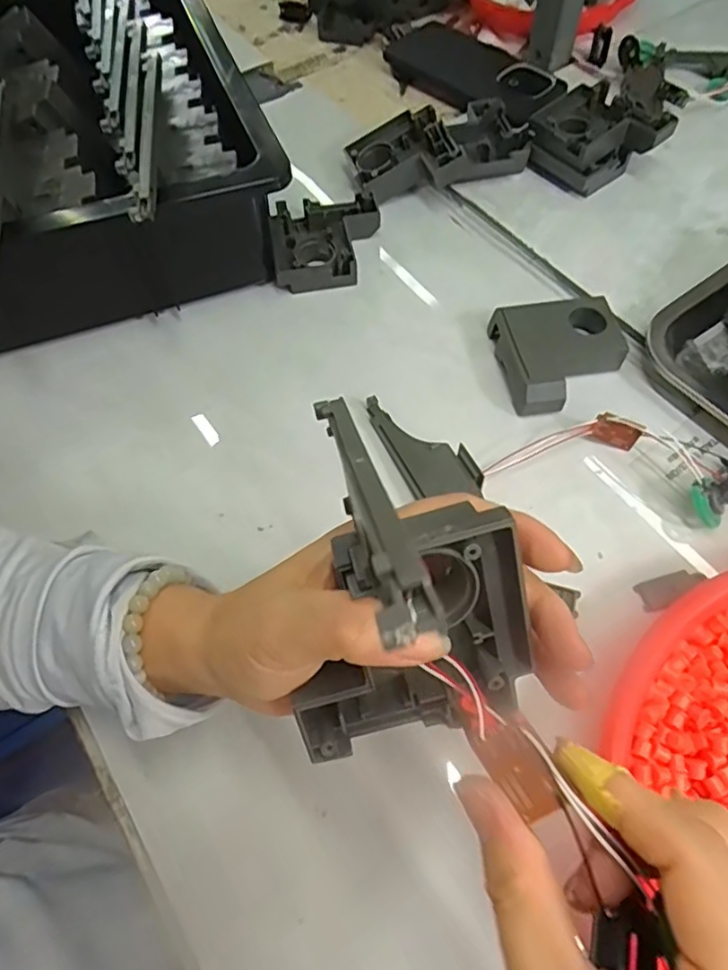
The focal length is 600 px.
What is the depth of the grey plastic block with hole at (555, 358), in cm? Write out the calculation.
Edge pixels: (502, 372), (621, 329)
Physical size ≈ 8.1 cm
Size in the image = √((621 − 502)² + (372 − 329)²) = 127 px
Depth = focal length × physical size ÷ size in the image = 600 × 8.1 ÷ 127 = 38.3 cm
